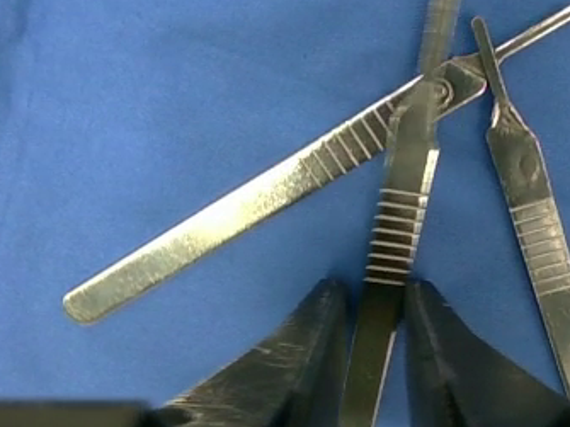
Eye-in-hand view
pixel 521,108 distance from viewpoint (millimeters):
125
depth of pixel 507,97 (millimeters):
123
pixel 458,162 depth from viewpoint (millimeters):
131
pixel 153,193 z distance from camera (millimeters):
144
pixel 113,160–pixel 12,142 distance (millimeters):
21
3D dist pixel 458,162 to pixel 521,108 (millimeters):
16
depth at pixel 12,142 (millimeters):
144
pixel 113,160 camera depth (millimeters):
142
